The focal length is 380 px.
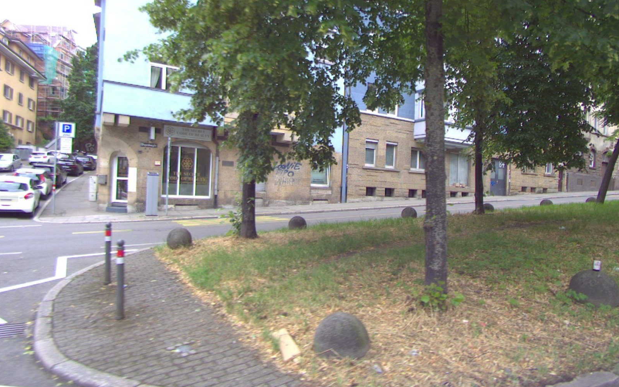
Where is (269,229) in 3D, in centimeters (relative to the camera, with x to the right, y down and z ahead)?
(-116, 100, 1092)

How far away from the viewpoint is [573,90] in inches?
304

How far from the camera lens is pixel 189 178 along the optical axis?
17.7 m

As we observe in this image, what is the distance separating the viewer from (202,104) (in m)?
6.12

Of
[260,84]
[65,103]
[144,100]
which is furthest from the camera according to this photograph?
[65,103]

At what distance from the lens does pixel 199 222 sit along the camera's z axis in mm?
13552

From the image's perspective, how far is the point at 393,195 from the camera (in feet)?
79.1

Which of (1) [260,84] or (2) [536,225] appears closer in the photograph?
(1) [260,84]

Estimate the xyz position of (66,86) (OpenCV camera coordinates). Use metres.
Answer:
(-32.72, -13.85, 50.80)

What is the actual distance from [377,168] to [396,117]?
348 centimetres

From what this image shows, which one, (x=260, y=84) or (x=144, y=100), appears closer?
(x=260, y=84)

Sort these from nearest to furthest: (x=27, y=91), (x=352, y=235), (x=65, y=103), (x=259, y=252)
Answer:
(x=259, y=252) → (x=352, y=235) → (x=65, y=103) → (x=27, y=91)

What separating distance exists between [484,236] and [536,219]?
4264 millimetres

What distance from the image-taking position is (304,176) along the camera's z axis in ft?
67.6

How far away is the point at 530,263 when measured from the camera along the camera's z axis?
5617 millimetres

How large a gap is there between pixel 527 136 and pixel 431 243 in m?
5.51

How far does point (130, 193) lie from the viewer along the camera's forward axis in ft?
53.1

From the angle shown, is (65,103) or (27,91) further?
(27,91)

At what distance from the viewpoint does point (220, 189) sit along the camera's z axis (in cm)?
1819

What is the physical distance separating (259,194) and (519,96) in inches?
522

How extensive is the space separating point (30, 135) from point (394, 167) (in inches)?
2278

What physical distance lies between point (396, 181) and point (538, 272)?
62.3 ft

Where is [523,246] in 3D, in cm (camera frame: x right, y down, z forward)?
(380, 90, 679)
